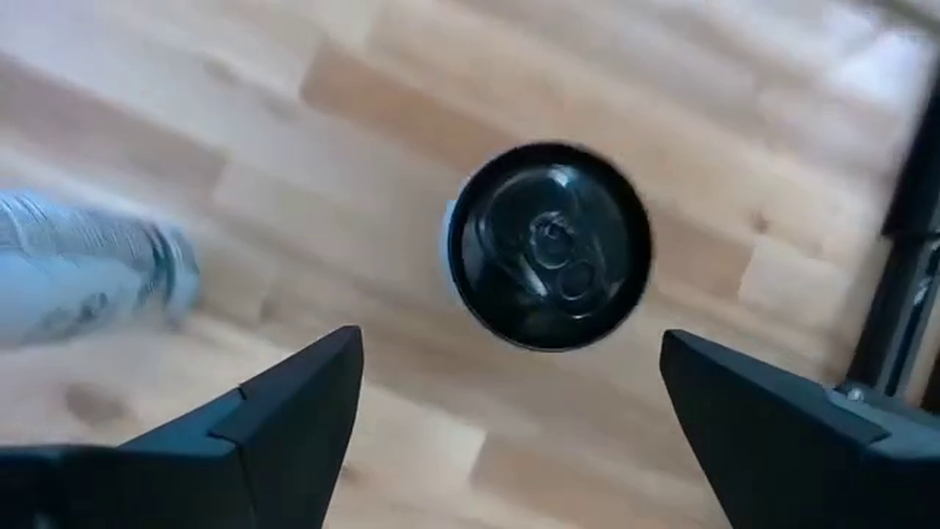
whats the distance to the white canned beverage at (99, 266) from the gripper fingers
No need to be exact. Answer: Approx. 7in.
